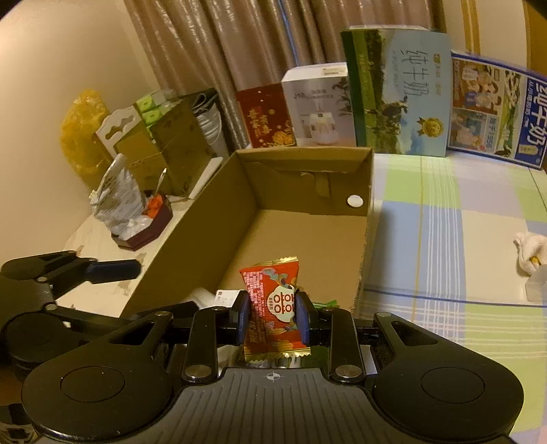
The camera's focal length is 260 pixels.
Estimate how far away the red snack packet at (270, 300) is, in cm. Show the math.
True size ≈ 5.4 cm
Edges: (265, 262), (278, 357)
Apparent size = √((278 − 265)² + (357 − 262)²) = 96 px
Distance = focal length × true size / apparent size = 260 × 5.4 / 96 = 14.6 cm
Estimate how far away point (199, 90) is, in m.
1.476
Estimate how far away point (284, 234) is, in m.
0.412
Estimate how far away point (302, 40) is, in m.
1.019
